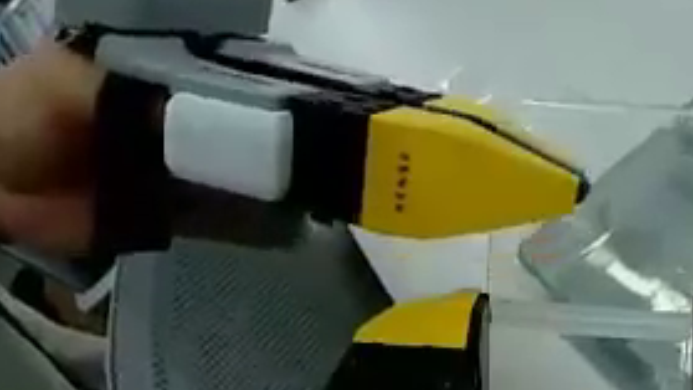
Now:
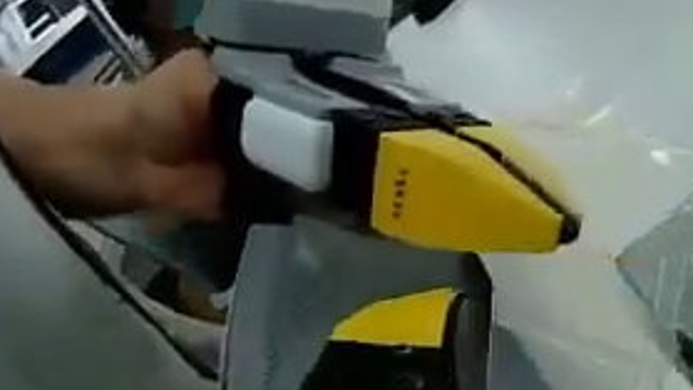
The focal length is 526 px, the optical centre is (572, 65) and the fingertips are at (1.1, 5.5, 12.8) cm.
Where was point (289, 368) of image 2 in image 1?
[177, 378]
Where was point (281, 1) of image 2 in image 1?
out of view
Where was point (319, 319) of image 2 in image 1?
[196, 321]
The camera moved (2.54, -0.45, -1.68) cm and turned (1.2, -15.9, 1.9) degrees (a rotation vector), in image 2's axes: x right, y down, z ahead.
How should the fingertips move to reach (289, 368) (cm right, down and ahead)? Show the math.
Match in image 1: (177, 378)
Lens distortion: too large to triangulate
Depth: about 22.5 cm
Right of the camera: about -15.8 cm
Down from the camera: about 16.9 cm
From the fingertips = (right, down, depth) - fingertips = (-15.8, 16.9, 22.5) - (1.1, 5.5, 12.8) = (-16.9, 11.4, 9.7) cm
Between the fingers? no
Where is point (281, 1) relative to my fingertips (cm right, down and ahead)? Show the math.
Match in image 1: out of view, so can't triangulate
Depth: about 15.5 cm
Right of the camera: about -9.7 cm
Down from the camera: about -2.1 cm
From the fingertips = (right, down, depth) - fingertips = (-9.7, -2.1, 15.5) - (1.1, 5.5, 12.8) = (-10.8, -7.6, 2.7) cm
Between the fingers? no
